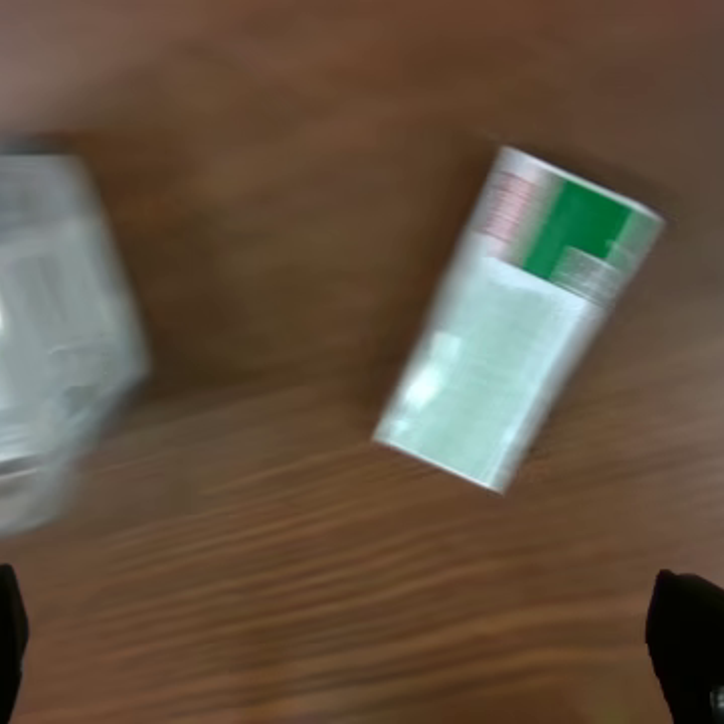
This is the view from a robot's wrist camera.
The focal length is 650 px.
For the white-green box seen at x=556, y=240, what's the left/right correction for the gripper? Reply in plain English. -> Something like 7 centimetres to the right.
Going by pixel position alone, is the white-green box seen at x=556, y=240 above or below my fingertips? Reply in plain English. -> In the frame, the white-green box seen at x=556, y=240 is above the fingertips.
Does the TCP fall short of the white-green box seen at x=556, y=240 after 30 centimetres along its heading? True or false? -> False.
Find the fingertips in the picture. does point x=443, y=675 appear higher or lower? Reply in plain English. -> In the picture, point x=443, y=675 appears lower than the fingertips.
